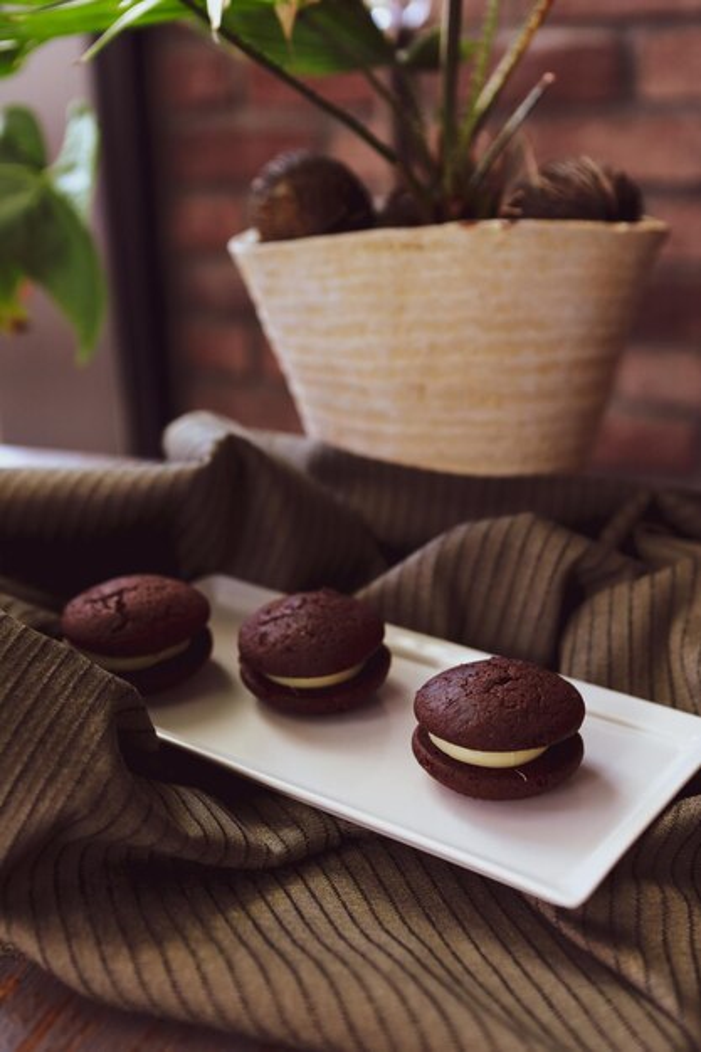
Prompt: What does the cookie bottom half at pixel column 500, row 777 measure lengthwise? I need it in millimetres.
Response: approx. 57 millimetres

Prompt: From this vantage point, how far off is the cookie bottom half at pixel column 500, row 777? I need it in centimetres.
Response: approx. 63.1 centimetres

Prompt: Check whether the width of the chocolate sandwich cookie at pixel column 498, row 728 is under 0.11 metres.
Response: yes

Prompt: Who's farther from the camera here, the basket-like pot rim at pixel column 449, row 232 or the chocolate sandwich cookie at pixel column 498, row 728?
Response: the basket-like pot rim

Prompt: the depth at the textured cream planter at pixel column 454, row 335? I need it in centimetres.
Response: approx. 81.2 centimetres

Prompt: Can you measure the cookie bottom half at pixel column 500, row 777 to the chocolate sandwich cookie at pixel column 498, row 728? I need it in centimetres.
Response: approx. 1.8 centimetres

